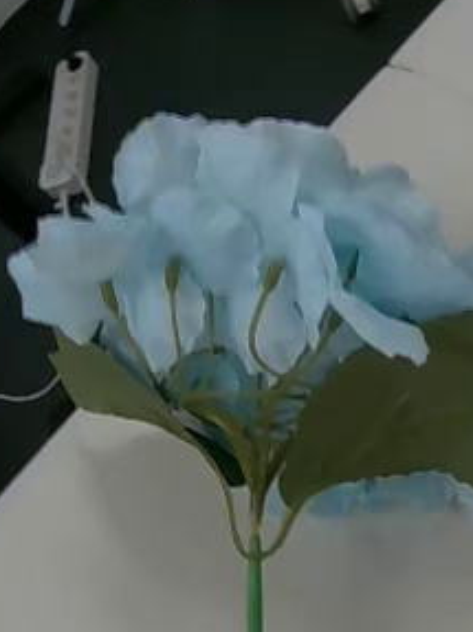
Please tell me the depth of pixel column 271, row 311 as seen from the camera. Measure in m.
About 0.223 m.
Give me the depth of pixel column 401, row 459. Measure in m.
About 0.249 m.
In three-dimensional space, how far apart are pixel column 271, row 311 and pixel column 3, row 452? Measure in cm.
About 111.4 cm.
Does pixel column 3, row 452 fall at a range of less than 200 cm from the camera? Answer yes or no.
Yes.
